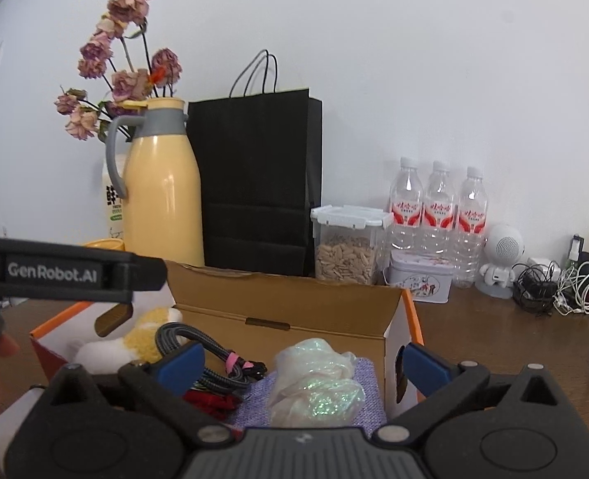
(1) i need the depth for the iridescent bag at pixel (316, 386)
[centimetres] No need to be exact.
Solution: 16 cm
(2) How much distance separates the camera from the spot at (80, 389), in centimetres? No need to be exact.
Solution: 6 cm
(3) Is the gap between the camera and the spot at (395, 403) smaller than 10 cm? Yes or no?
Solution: no
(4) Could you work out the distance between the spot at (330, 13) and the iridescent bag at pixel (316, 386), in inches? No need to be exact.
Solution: 26 in
